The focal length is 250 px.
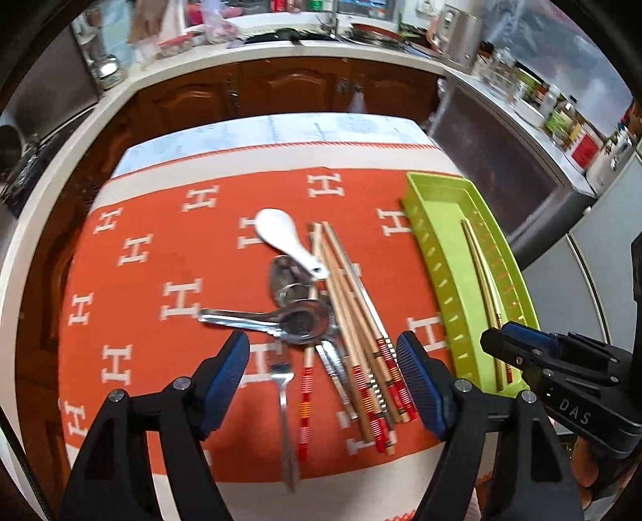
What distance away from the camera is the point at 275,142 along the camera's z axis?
0.383 meters

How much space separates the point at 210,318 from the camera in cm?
22.3

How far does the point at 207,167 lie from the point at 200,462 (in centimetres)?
39.4

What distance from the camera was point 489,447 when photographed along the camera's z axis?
176 mm

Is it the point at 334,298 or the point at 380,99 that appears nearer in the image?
the point at 334,298

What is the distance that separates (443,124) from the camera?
74.7 centimetres

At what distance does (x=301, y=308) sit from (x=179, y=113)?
817mm

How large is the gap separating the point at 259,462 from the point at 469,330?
23.1 centimetres

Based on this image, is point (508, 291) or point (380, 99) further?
point (380, 99)

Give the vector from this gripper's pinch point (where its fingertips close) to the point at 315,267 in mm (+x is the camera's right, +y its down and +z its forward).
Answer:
(-3, -39, 105)

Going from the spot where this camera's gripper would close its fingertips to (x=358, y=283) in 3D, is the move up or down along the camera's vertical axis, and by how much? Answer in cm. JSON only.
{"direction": "up", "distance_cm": 2.3}

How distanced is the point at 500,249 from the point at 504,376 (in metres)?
0.164

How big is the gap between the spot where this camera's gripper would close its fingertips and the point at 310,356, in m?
0.095

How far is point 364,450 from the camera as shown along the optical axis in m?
0.182

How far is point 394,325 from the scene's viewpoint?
24.4 cm

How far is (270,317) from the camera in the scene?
9.09 inches

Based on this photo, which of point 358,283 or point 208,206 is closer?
point 358,283

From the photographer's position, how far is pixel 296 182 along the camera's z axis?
0.329 m

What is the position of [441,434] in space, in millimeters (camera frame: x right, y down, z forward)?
(39, 52, 60)

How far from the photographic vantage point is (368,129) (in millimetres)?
432

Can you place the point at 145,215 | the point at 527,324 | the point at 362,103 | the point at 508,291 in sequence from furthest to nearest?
the point at 362,103, the point at 145,215, the point at 508,291, the point at 527,324

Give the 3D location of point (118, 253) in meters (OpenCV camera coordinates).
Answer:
(-0.277, -0.026, 0.256)

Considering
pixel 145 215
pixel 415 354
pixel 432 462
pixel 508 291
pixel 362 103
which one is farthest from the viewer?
pixel 362 103

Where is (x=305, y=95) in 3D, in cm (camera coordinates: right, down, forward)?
(-4.8, -60.3, 68.8)

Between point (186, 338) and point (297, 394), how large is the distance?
0.408 feet

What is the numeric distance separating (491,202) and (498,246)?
51.8 cm

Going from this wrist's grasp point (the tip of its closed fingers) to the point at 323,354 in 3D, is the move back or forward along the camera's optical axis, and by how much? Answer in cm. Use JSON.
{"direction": "forward", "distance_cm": 9.0}
